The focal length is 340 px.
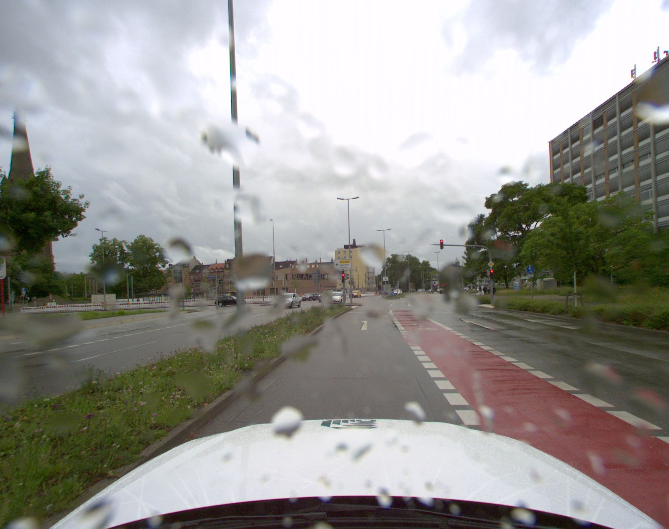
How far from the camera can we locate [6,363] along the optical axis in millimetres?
9280

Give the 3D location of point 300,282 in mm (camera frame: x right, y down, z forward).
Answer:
(-7239, 3965, 71850)

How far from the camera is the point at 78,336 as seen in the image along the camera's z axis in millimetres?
14899

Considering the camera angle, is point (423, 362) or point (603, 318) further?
point (603, 318)

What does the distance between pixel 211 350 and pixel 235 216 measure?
127 inches

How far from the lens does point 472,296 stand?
37.9m

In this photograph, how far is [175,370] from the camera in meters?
5.76

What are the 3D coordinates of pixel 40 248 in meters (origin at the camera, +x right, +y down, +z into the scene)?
(-19.63, -0.99, 23.23)

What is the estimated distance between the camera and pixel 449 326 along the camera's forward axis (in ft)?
45.8

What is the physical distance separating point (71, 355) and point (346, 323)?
392 inches

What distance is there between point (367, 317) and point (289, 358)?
11.7 metres

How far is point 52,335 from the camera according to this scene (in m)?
15.8

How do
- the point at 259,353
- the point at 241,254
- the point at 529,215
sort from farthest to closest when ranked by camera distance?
1. the point at 529,215
2. the point at 241,254
3. the point at 259,353

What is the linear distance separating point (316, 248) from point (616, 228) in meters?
23.7

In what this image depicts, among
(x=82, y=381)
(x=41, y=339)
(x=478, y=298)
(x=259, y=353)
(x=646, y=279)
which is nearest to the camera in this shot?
(x=82, y=381)

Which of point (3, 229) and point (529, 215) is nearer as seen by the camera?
point (3, 229)

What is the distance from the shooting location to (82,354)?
31.3 ft

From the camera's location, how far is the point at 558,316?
52.7 feet

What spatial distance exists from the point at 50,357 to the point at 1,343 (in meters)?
7.07

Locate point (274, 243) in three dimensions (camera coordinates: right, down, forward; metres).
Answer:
(-9.16, -2.99, 51.98)

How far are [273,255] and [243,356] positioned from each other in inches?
1801

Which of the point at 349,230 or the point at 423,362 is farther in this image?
the point at 349,230

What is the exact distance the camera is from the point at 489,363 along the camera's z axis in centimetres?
663
